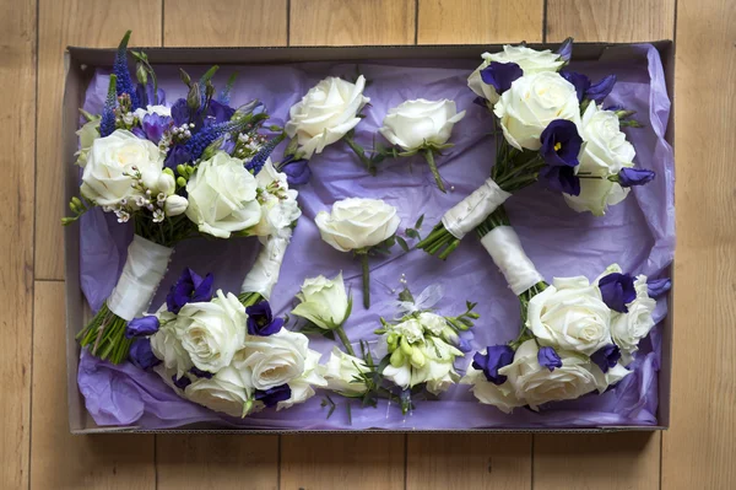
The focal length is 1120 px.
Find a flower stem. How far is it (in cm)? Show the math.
Position in the image: (366, 280)
Edges: (364, 253), (367, 308)
Span in the image = √((367 − 364)² + (308 − 253)²) = 55 px
Actual span ≈ 5.7 cm
Depth = focal length × actual span / span in the image = 1120 × 5.7 / 55 = 116.1 cm
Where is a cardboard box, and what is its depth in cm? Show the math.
Position in the image: (282, 55)
Edges: (66, 183), (670, 144)
Span in the image = √((670 − 66)² + (183 − 144)²) = 605 px
Actual span ≈ 61.5 cm
Depth = focal length × actual span / span in the image = 1120 × 61.5 / 605 = 113.9 cm
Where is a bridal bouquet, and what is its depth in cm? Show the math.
Position in the image: (171, 182)
Edges: (104, 356), (215, 66)
Span in the image = √((215 − 104)² + (356 − 66)²) = 311 px
Actual span ≈ 29.2 cm
Depth = focal length × actual span / span in the image = 1120 × 29.2 / 311 = 105.2 cm
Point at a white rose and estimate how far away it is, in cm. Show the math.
Position in the image: (547, 380)
Edges: (498, 372), (596, 381)
Span in the image = √((596 − 498)² + (381 − 372)²) = 98 px
Actual span ≈ 9.5 cm
Depth = focal length × actual span / span in the image = 1120 × 9.5 / 98 = 108.6 cm
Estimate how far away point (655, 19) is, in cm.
116.1
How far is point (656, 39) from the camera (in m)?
1.161
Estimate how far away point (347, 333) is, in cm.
115.4
